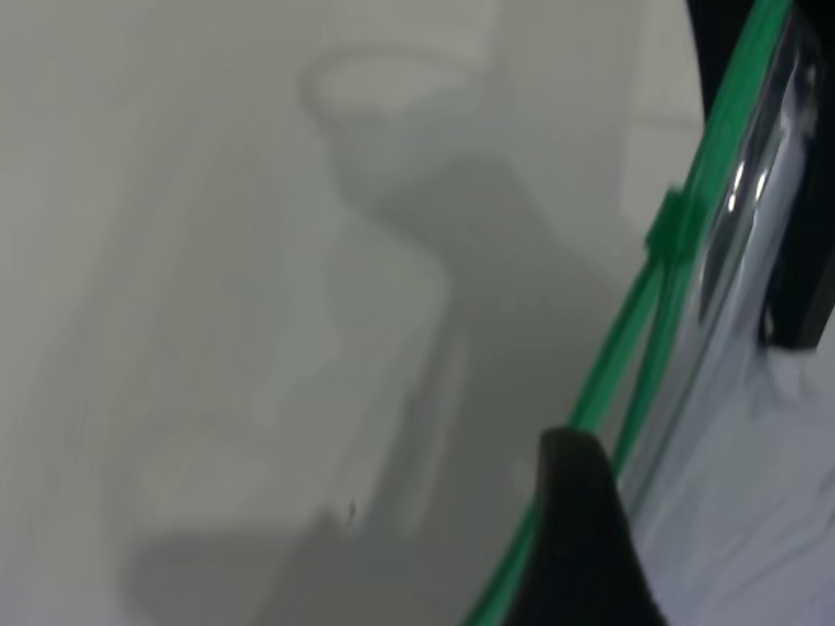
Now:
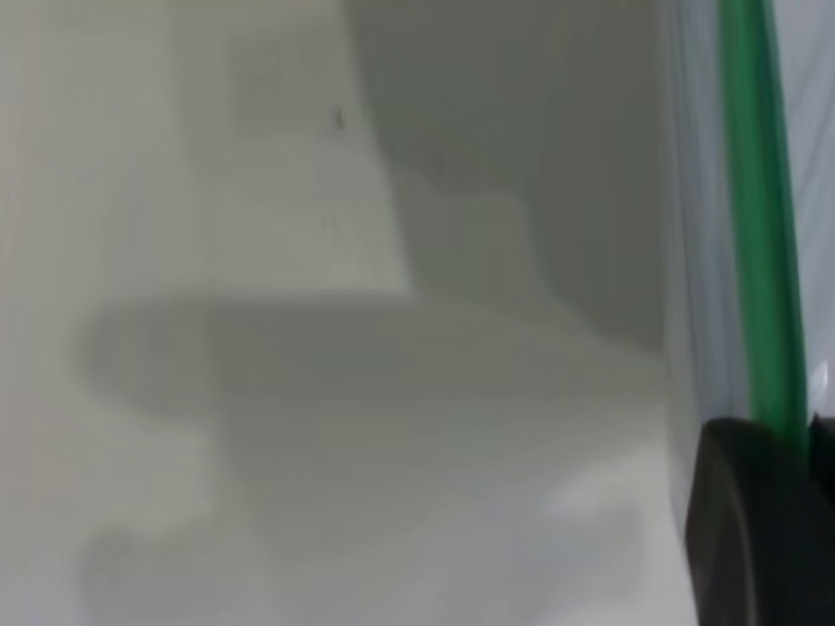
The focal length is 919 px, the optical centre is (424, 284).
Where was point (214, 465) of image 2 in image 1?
out of view
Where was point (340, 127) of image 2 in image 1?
[351, 532]
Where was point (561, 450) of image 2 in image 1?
out of view
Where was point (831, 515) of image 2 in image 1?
on the gripper
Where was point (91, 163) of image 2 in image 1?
[150, 549]
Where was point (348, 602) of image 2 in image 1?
out of view
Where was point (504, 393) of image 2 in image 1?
out of view
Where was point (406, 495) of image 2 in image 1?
out of view
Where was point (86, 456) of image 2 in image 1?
out of view
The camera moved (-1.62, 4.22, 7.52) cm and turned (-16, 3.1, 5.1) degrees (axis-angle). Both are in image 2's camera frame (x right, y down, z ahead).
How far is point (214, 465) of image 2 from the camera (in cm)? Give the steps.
Same point in image 1: out of view, so can't triangulate
Estimated depth ≈ 25.7 cm
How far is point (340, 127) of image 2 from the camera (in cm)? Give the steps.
Same point in image 1: (351, 532)
Lens distortion: small
Without the rotation = (351, 532) rotated by (16, -3.1, -5.1) degrees = (314, 278)
Disparity in y = 278 − 127 = 151 px
Pixels from centre = 278 − 284 = -6 px
Depth = (focal length × move down − pixels from centre × move ahead) ÷ disparity = (919 × 4.22 − (-6) × 7.52) ÷ 151 = (3878.18 − (-45.12)) ÷ 151 = 3923.3 ÷ 151 = 26.0 cm
